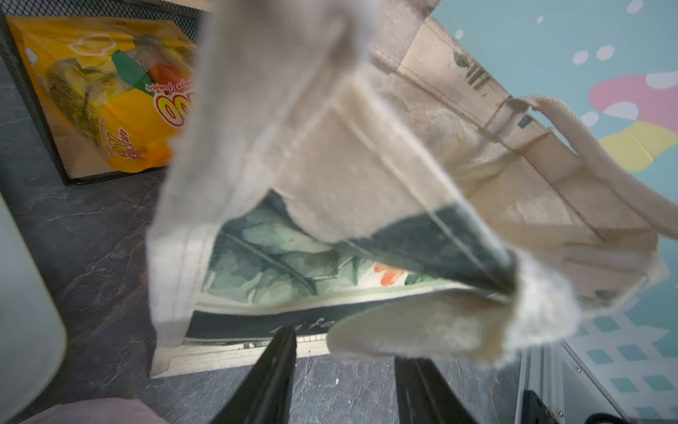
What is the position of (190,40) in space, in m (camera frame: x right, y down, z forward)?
(-0.179, -0.179, 0.276)

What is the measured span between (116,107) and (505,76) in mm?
575

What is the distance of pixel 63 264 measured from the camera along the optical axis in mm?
187

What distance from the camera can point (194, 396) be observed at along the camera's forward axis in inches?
7.27

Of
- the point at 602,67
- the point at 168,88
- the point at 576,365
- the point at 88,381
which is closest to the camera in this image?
the point at 88,381

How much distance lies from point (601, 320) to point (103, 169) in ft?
2.67

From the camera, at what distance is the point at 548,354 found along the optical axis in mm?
453

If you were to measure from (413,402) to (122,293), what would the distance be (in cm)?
23.9

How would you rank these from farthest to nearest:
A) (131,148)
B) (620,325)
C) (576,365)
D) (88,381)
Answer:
(576,365), (620,325), (131,148), (88,381)

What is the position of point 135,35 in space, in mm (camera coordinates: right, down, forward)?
(-208, -157, 236)

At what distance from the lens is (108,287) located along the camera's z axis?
19.3 cm

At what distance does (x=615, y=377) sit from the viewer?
48.0 centimetres

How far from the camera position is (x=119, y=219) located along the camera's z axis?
0.727 ft

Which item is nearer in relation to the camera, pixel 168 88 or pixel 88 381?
pixel 88 381

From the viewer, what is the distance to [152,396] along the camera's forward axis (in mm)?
174

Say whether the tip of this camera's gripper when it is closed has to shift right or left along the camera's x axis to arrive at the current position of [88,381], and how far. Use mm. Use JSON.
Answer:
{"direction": "left", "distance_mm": 174}

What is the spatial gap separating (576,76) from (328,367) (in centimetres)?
55.6

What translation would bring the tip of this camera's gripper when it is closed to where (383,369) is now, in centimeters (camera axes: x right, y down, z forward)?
(4.8, 12.8, 18.1)

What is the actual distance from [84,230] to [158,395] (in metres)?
0.14

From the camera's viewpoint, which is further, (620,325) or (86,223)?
(620,325)

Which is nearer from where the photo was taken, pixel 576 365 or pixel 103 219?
pixel 103 219

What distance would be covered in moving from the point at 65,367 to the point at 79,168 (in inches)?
6.08

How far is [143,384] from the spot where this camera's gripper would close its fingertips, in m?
0.18

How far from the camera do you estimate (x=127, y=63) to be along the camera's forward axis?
21.4 cm

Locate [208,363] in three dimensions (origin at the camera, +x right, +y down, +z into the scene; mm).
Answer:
(-112, 124, 197)

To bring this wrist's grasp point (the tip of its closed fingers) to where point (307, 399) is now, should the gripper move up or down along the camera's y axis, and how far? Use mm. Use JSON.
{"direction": "down", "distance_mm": 120}

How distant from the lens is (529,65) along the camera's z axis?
42.4 centimetres
